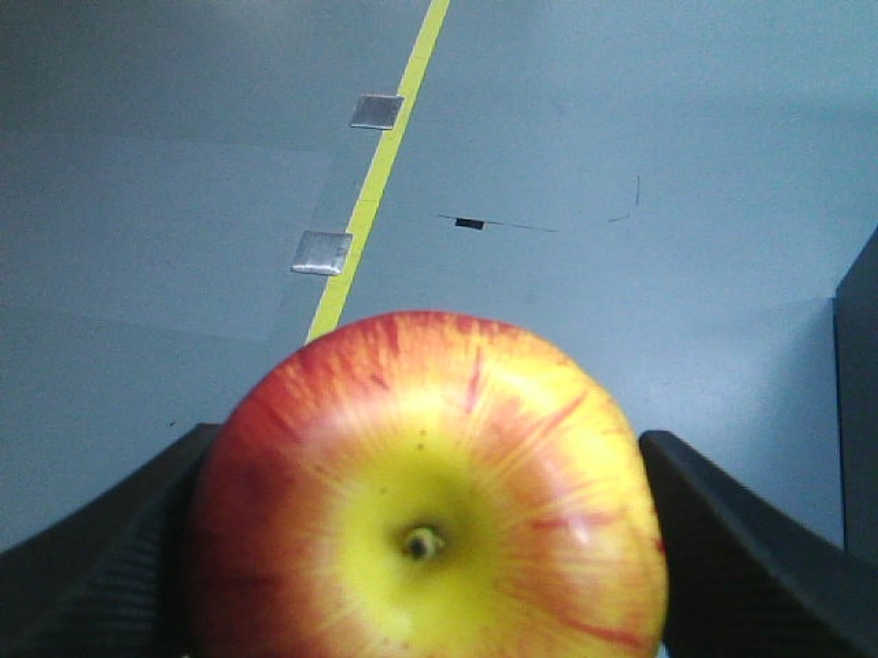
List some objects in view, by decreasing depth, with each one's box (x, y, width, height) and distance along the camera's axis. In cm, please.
1. silver metal plate: [350, 95, 53, 35], 171.4 cm
2. silver metal plate: [291, 230, 62, 46], 150.1 cm

